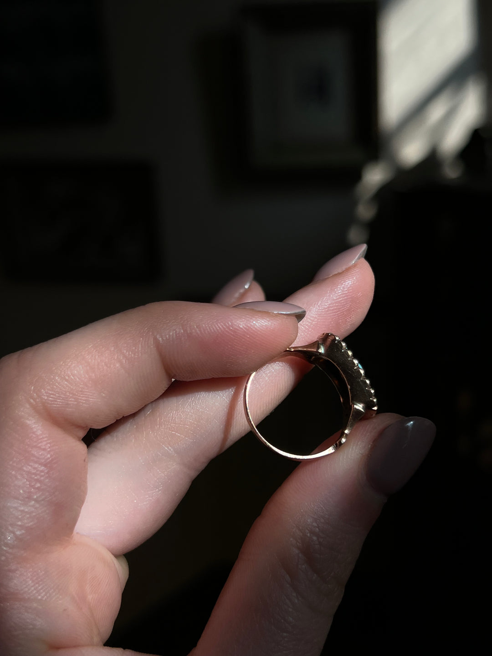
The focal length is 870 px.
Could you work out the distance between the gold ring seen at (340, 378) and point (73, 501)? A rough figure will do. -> ~5 cm
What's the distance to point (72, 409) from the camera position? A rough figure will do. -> Its depth is about 14 cm.
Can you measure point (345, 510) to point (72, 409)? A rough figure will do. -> Somewhere around 5 cm.
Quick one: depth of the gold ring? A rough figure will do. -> Maybe 15 cm.
